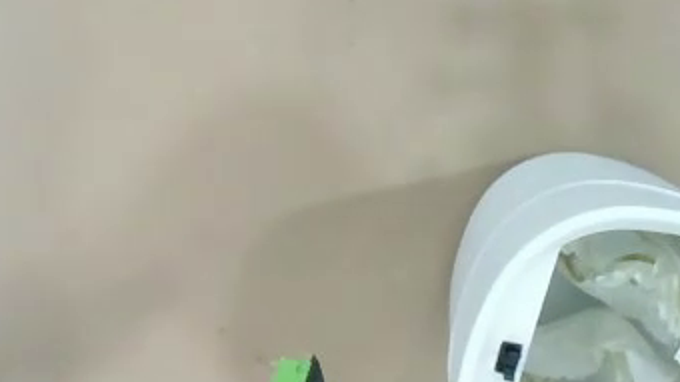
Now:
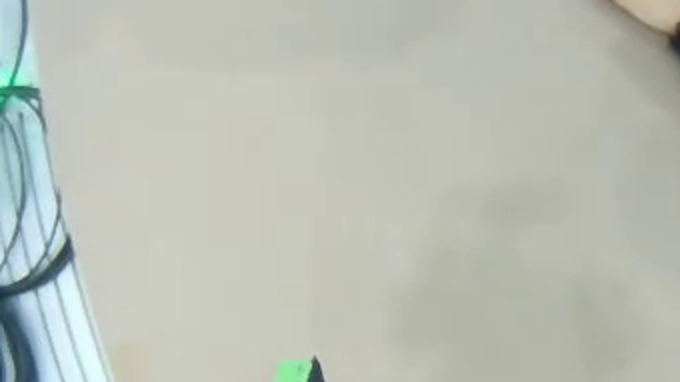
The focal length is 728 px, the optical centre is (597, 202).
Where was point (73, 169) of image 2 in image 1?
out of view
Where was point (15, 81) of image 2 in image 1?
out of view
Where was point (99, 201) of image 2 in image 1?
out of view
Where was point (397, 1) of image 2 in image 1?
out of view
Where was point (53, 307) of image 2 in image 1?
out of view
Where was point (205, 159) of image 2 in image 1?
out of view
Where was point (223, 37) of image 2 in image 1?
out of view
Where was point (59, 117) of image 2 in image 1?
out of view
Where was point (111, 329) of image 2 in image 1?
out of view
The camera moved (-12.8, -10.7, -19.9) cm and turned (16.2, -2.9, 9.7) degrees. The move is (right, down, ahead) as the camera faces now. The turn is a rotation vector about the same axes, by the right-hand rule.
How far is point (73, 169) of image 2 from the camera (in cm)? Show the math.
Match in image 1: out of view, so can't triangulate
Depth by eye ≈ 49.3 cm
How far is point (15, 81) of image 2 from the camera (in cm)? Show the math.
Match in image 1: out of view, so can't triangulate
Depth by eye ≈ 59.6 cm
